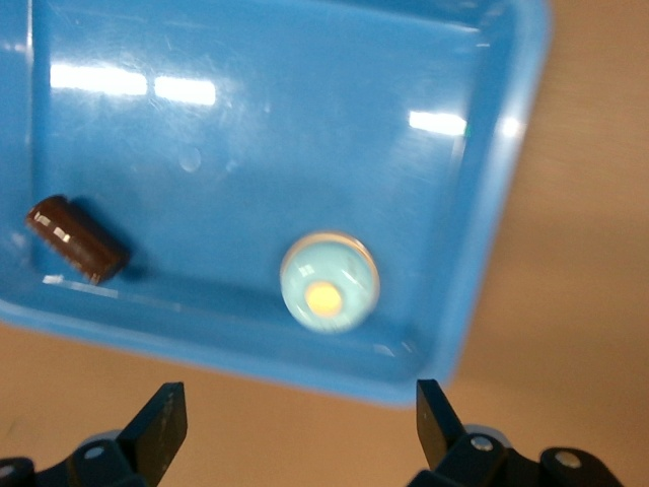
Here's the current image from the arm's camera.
Prompt: To avoid crossing, the arm entering from the image's left edge should take which object, the dark electrolytic capacitor or the pale blue bell?
Response: the dark electrolytic capacitor

Prompt: Making a two-panel strip of the dark electrolytic capacitor and the pale blue bell arranged as they are in the photo, which panel goes on the left, the pale blue bell or the dark electrolytic capacitor?
Response: the dark electrolytic capacitor

